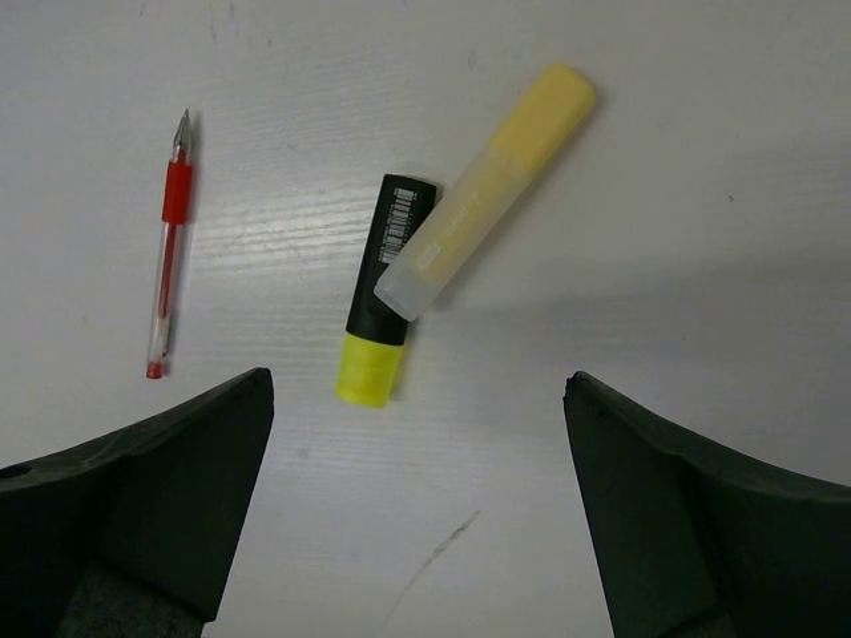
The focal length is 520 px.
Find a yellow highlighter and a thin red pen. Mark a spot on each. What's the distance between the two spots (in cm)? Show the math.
Yellow highlighter: at (553, 106), depth ≈ 19.9 cm
Thin red pen: at (178, 176), depth ≈ 24.8 cm
Gap in the image plane ≈ 16.9 cm
Depth gap = 24.8 - 19.9 = 4.9 cm
Total distance = sqrt(gap in the image plane^2 + depth gap^2) = sqrt(16.9^2 + 4.9^2) = 17.6 cm
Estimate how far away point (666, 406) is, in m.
0.23
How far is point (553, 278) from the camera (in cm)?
22.8
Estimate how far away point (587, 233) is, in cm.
22.2
